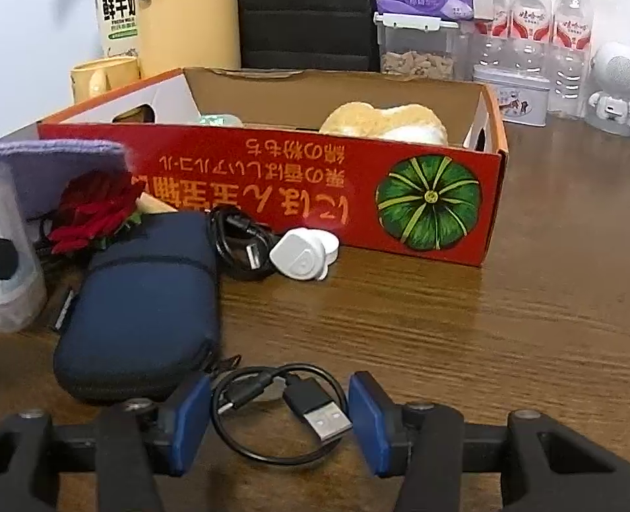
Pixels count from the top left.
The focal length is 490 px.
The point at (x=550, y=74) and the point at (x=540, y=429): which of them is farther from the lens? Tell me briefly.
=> It would be the point at (x=550, y=74).
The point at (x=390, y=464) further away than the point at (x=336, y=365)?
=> no
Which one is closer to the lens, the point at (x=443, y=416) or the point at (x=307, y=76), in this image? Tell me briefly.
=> The point at (x=443, y=416) is nearer.
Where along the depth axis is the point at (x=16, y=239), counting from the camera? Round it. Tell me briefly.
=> Looks like 21 centimeters.
